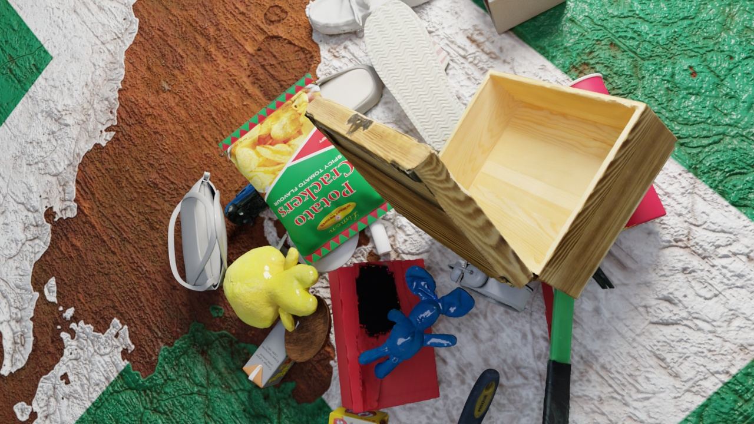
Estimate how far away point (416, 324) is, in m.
0.69
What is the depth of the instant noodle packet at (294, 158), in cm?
88.4
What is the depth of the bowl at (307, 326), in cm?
84.1
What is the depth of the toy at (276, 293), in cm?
86.6
